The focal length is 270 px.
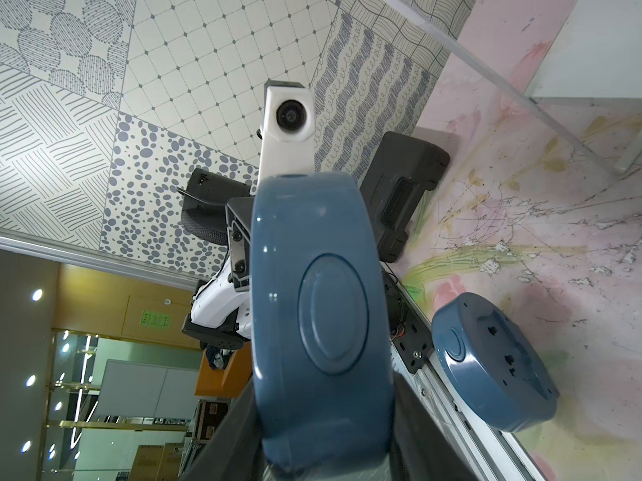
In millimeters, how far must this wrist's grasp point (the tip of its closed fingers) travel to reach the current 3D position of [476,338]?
227

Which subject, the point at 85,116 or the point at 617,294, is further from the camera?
the point at 85,116

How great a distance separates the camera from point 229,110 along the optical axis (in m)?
0.577

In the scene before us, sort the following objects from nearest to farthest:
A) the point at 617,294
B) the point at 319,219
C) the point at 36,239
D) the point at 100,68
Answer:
1. the point at 319,219
2. the point at 617,294
3. the point at 100,68
4. the point at 36,239

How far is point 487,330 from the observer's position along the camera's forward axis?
293 millimetres

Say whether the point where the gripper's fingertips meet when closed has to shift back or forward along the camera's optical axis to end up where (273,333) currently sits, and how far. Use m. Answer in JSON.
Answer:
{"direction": "back", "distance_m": 0.021}

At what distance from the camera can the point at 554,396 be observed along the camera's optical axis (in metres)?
0.265

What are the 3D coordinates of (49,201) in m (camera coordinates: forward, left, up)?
(0.587, 0.585, 0.079)

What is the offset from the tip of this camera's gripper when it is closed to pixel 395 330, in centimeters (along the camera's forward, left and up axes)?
(39.8, -13.5, -10.5)

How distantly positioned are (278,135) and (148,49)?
50.2 cm

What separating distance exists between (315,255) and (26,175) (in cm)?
77.9

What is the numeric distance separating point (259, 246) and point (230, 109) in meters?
0.588

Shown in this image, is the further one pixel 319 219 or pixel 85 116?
pixel 85 116

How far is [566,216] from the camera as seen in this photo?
308 mm

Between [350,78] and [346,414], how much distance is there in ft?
2.144

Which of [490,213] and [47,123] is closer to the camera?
[490,213]

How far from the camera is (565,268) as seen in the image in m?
0.298

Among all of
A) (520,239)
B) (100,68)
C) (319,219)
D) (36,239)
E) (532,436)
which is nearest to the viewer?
(319,219)

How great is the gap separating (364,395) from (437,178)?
49.3 cm

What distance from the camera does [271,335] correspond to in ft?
0.246

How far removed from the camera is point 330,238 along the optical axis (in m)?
0.083

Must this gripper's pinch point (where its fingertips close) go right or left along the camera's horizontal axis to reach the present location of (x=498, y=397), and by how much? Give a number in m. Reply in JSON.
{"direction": "right", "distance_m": 0.151}

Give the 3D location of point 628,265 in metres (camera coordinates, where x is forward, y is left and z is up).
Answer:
(0.253, -0.293, -0.022)

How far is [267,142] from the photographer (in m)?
0.196

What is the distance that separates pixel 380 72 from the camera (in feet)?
2.000

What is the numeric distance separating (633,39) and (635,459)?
29.9 centimetres

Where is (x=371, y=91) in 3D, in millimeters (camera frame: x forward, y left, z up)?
(623, -119, 325)
